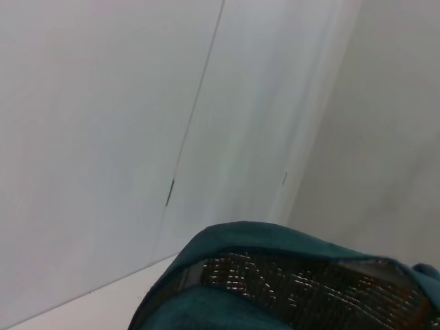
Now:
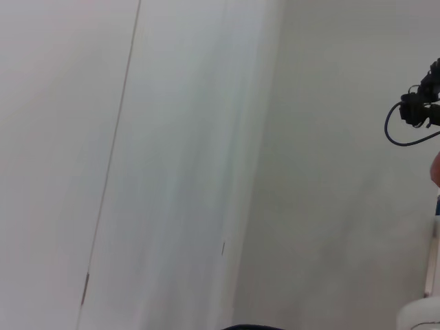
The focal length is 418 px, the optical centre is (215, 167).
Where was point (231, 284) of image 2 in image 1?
[286, 212]
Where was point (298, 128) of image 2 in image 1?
[380, 66]
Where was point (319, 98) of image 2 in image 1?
[408, 34]
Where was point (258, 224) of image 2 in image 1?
[320, 160]
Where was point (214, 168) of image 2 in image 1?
[289, 98]
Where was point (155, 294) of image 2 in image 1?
[222, 209]
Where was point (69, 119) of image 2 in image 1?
[174, 37]
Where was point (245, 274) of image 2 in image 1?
[301, 206]
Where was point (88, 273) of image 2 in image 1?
[173, 180]
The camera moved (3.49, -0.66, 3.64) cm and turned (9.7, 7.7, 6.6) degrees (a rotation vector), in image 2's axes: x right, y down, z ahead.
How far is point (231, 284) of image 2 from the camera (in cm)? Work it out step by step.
In image 1: (286, 212)
Lens distortion: small
Corrected for the turn = (286, 212) rotated by (-9.7, -7.7, -6.6) degrees = (239, 279)
Parallax in x = 239 - 231 = 8 px, too small to triangulate
Depth: about 152.5 cm
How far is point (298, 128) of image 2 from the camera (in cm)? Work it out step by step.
In image 1: (380, 66)
Lens distortion: small
Corrected for the turn = (380, 66) rotated by (-9.7, -7.7, -6.6) degrees = (307, 127)
Parallax in x = 307 - 298 = 9 px, too small to triangulate
Depth: about 164.2 cm
